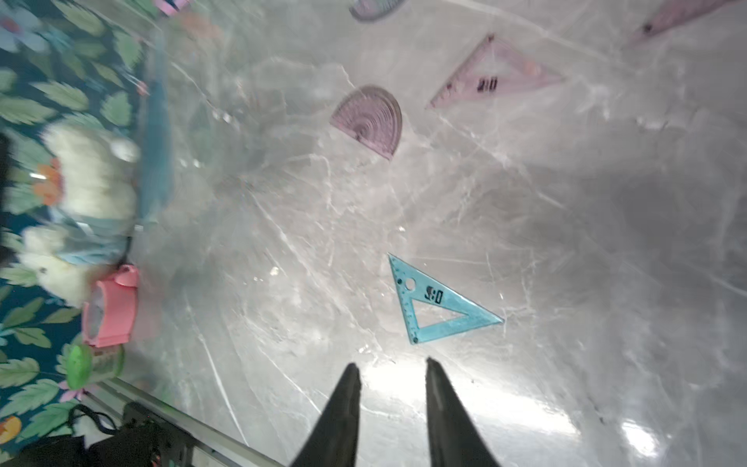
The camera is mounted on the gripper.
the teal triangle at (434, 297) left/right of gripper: right
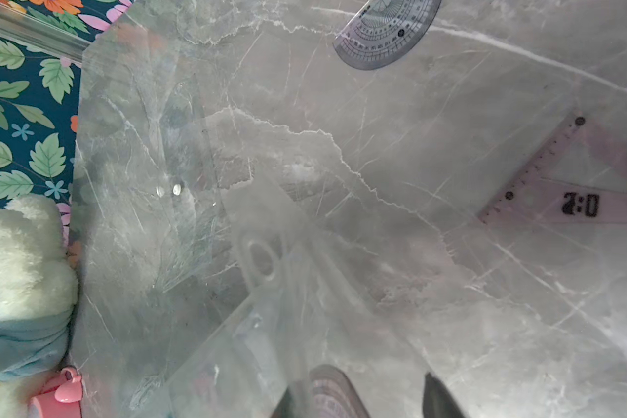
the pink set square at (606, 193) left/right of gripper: right
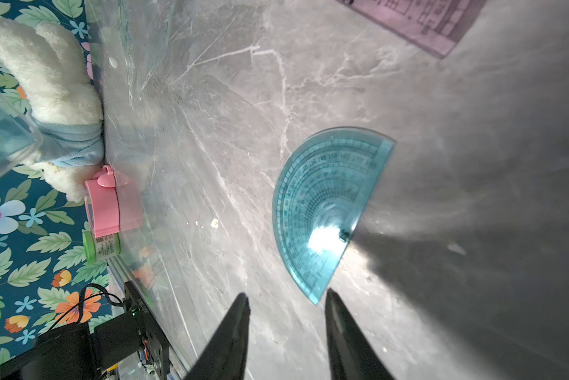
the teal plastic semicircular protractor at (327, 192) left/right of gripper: right
